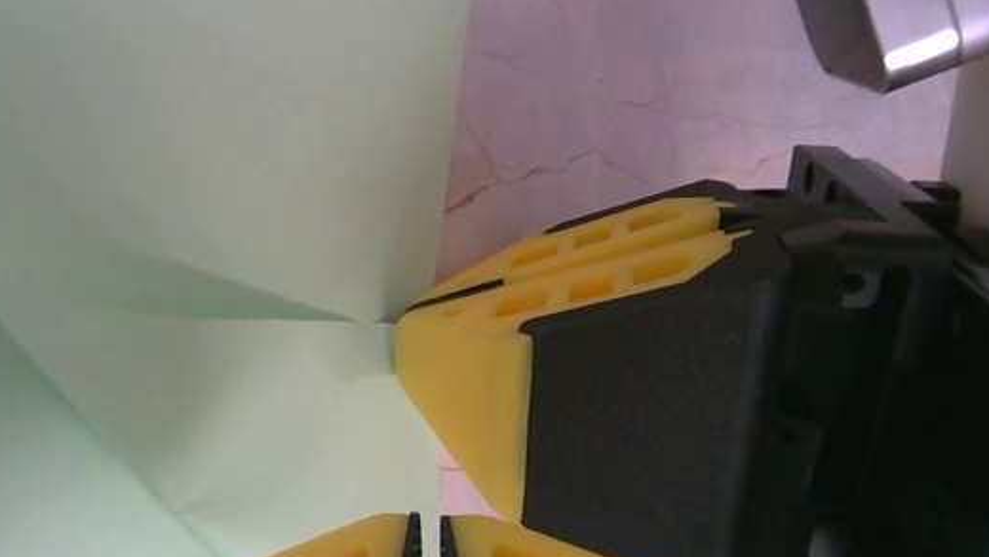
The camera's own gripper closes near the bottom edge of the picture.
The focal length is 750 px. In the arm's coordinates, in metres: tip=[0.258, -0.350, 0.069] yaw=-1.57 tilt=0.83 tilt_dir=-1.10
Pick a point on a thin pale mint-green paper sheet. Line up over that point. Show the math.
Thin pale mint-green paper sheet: at (175, 177)
Spot straight below the gripper: (228, 453)
Offset right in the picture ≈ -0.008 m
Offset up in the picture ≈ 0.047 m
Picture right, in the arm's axes = (cos(yaw), sin(yaw)) = (cos(-1.57), sin(-1.57)) = (0.001, -1.000)
Picture up, in the arm's axes = (-sin(yaw), cos(yaw)) = (1.000, 0.001)
Move = offset right * picture right + offset up * picture up = -0.008 * (0.001, -1.000) + 0.047 * (1.000, 0.001) = (0.047, 0.008) m
New position = tip + move = (0.258, -0.350) + (0.047, 0.008) = (0.305, -0.342) m
Length of the move = sqrt(0.047^2 + 0.008^2) = 0.048 m
Lined up to begin with (within 0.02 m)? 0.048 >= 0.02, so no
